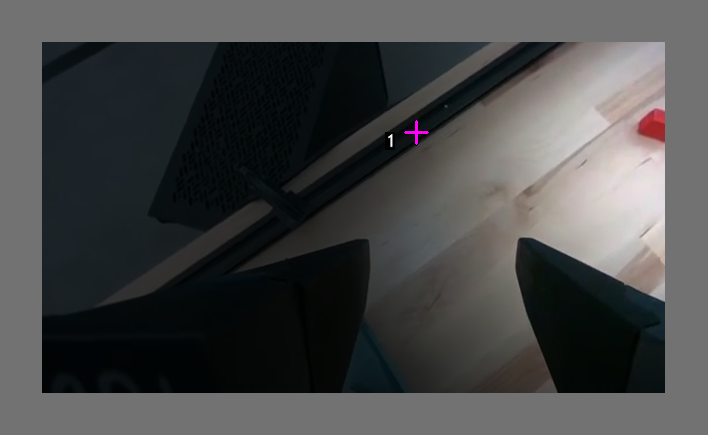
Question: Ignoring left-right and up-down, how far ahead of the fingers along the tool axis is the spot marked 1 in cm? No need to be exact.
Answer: roughly 25 centimeters

